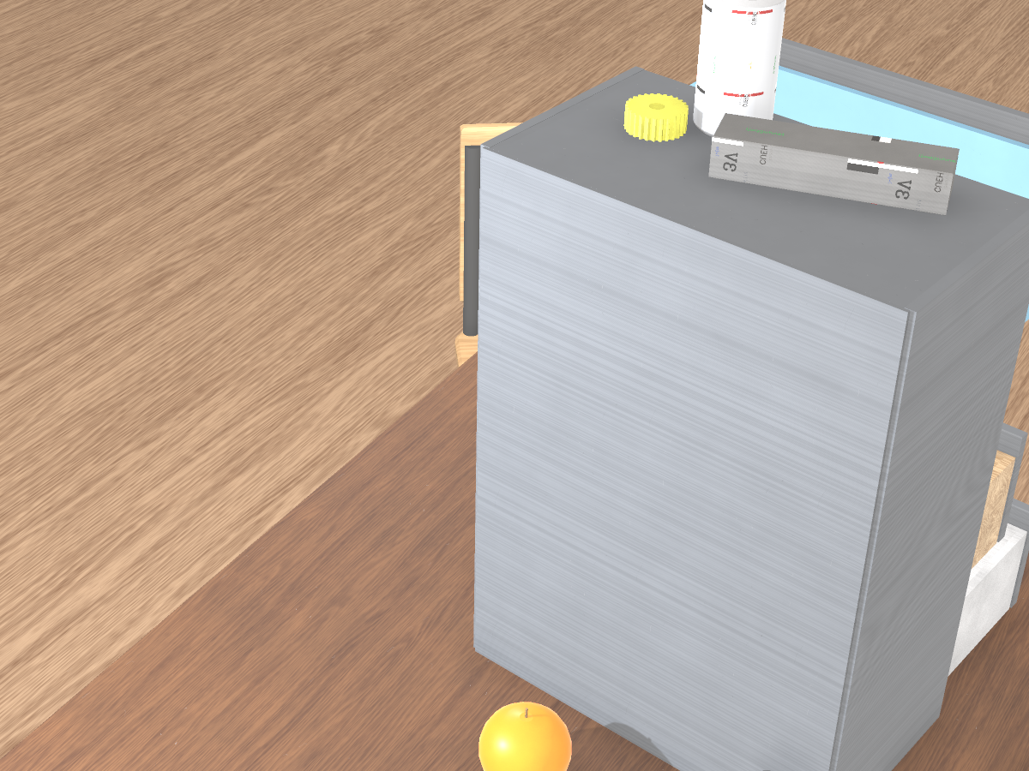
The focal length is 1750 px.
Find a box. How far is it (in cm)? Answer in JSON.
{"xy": [833, 163], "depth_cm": 135.0}
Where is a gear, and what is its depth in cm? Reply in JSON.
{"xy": [656, 117], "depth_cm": 143.4}
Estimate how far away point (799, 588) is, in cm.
140.5
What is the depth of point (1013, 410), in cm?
371.5
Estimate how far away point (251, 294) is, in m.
4.04
